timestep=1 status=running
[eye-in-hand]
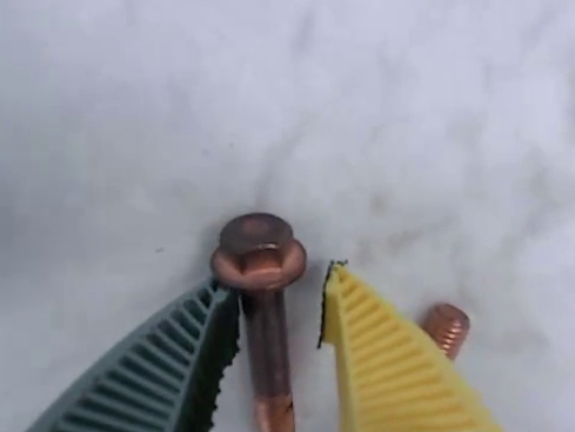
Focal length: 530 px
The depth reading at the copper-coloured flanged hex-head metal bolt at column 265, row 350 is 4.9 inches.
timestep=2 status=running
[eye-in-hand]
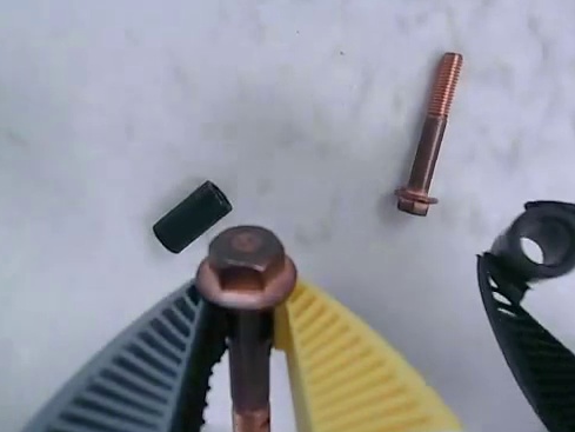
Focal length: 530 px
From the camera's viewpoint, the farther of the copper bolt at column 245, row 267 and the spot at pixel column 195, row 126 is the spot at pixel column 195, row 126.
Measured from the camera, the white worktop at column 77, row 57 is 9.4 inches away.
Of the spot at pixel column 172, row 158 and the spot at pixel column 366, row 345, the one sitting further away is the spot at pixel column 172, row 158.
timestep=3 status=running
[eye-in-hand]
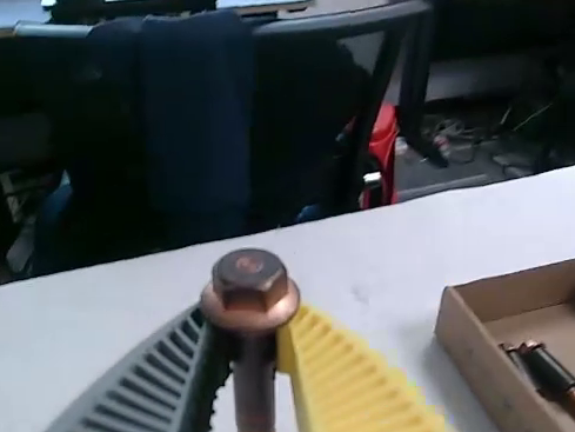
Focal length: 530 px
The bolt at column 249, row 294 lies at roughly 4.6 inches from the camera.
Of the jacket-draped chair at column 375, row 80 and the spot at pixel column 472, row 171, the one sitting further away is the spot at pixel column 472, row 171.
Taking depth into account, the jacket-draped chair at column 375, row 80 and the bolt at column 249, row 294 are 26.6 inches apart.
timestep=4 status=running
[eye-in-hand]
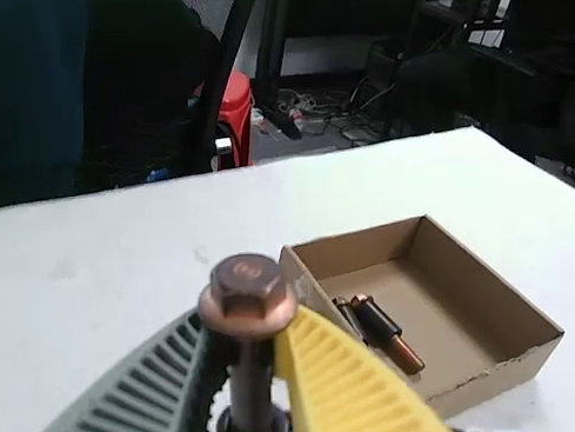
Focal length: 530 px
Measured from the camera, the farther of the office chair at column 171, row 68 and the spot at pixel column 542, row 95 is the spot at pixel column 542, row 95.
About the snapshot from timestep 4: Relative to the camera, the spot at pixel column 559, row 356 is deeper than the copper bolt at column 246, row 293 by 12.2 inches.
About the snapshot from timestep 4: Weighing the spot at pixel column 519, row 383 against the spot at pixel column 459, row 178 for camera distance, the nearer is the spot at pixel column 519, row 383.
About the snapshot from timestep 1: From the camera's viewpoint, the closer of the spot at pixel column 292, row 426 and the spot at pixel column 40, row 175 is the spot at pixel column 40, row 175.
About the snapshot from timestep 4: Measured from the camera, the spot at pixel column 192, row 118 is 32.2 inches away.
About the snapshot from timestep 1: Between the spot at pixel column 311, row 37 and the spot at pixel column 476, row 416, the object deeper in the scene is the spot at pixel column 311, row 37.
